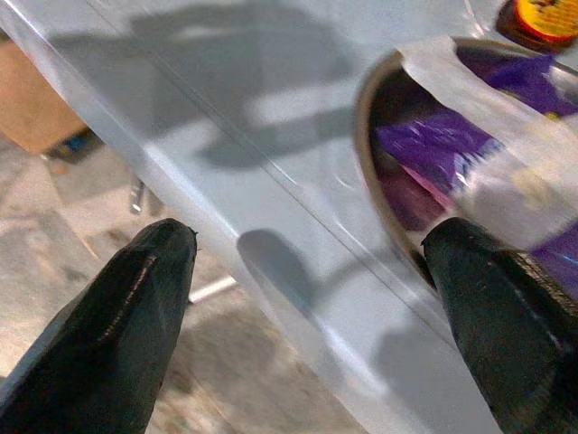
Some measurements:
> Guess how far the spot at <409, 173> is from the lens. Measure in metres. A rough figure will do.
0.14m
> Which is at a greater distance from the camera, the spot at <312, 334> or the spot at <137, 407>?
The spot at <312, 334>
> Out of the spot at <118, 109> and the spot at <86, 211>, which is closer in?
The spot at <118, 109>
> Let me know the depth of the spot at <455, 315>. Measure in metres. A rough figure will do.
0.09m
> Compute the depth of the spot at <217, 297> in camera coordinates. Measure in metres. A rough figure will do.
0.83m
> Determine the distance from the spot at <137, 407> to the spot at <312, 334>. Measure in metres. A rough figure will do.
0.07m
